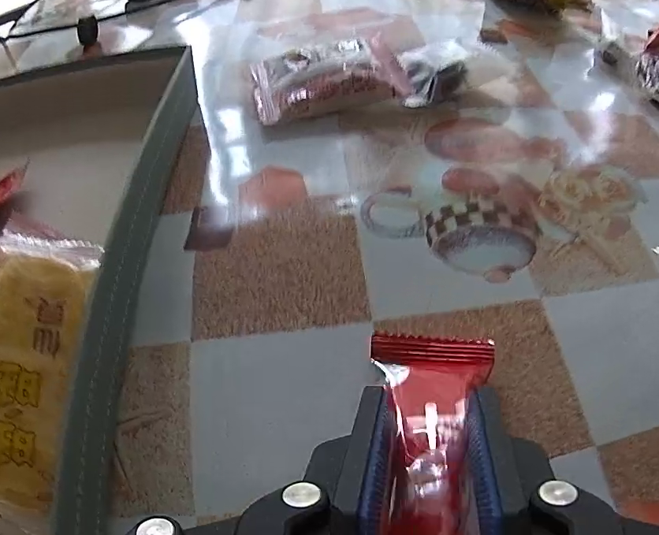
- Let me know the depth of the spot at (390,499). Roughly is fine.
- 10 cm
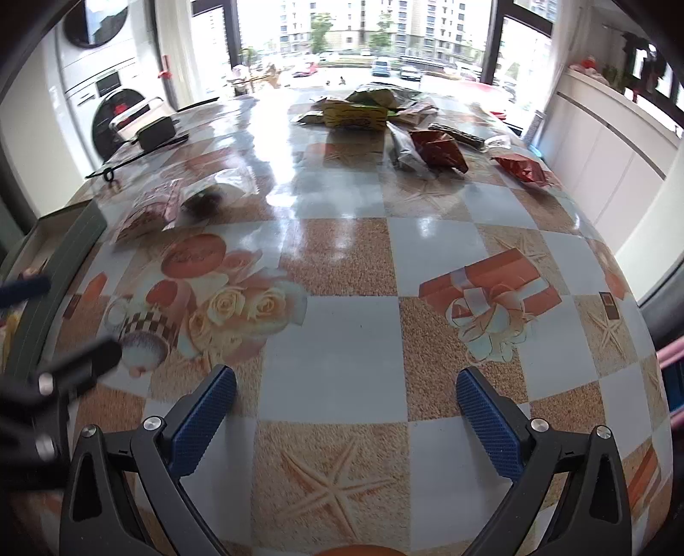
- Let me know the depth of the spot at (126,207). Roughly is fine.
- 20 cm
